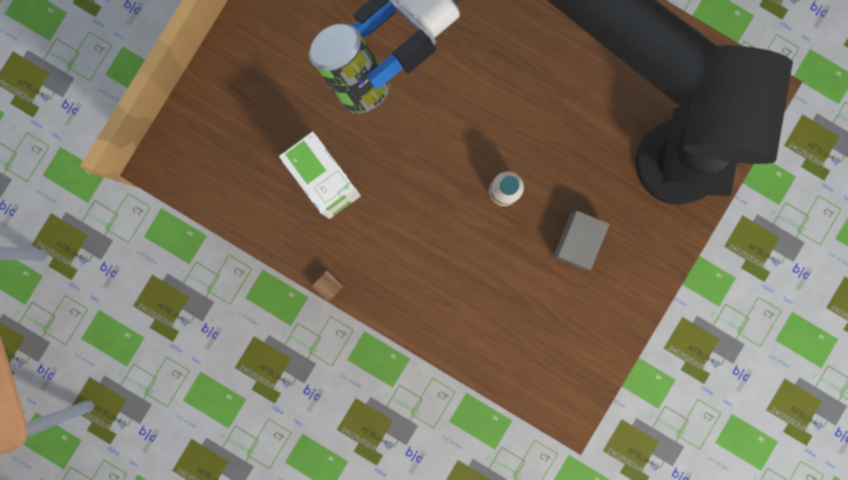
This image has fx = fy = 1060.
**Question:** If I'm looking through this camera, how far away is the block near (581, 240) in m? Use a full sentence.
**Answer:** The estimated depth of the block near (581, 240) from the camera is 1.71 m.

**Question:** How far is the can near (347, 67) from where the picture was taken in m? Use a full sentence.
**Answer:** The distance between the lens and the can near (347, 67) is 1.37 m.

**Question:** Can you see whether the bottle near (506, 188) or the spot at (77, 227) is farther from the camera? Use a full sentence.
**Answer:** Of the bottle near (506, 188) and the spot at (77, 227), the one farther from the camera is the spot at (77, 227).

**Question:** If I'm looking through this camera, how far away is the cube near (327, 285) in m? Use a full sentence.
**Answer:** Measured from the camera, the cube near (327, 285) is 1.74 m away.

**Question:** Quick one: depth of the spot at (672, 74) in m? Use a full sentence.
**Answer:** The z-distance from the camera to the spot at (672, 74) is 1.26 m.

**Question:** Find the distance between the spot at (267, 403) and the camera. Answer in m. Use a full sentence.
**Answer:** Measured from the camera, the spot at (267, 403) is 2.54 m away.

